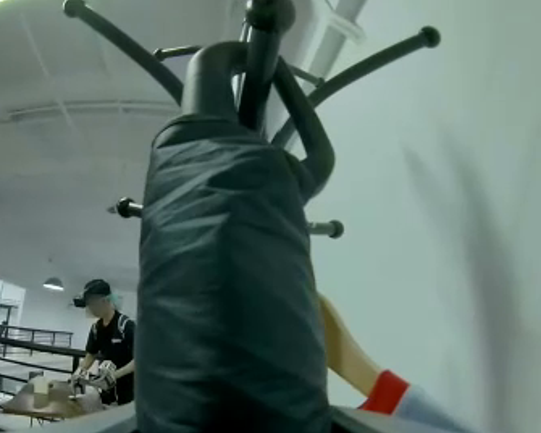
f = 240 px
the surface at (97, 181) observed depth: 3.3 m
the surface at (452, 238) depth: 0.3 m
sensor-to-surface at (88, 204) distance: 3.6 m
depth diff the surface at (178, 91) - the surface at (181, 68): -2.1 m
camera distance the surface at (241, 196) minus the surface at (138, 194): -3.6 m
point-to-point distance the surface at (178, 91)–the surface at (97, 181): 4.1 m
